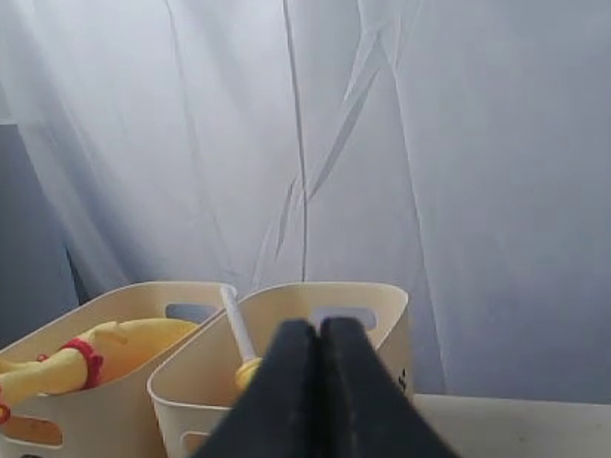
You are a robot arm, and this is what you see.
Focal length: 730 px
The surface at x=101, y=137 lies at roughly 42 inches from the camera.
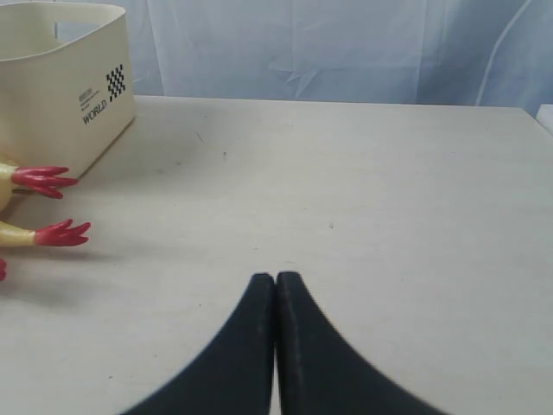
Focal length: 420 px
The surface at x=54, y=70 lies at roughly 16 inches from the camera.
